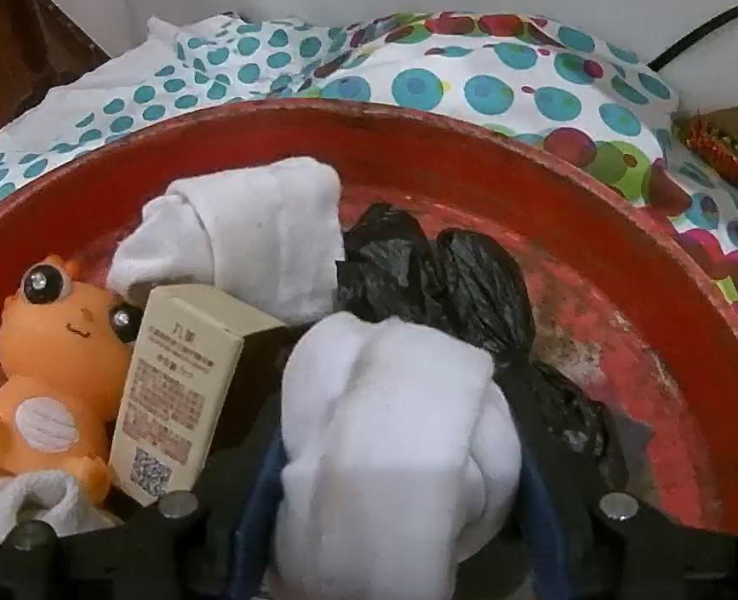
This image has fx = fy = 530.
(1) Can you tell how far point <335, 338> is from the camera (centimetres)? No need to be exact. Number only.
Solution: 10
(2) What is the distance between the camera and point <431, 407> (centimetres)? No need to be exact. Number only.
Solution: 9
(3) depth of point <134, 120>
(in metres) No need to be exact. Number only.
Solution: 0.46
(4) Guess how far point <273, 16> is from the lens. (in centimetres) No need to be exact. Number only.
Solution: 54
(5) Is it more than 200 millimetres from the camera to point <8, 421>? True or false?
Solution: False
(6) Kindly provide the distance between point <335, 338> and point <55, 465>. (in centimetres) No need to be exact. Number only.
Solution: 9
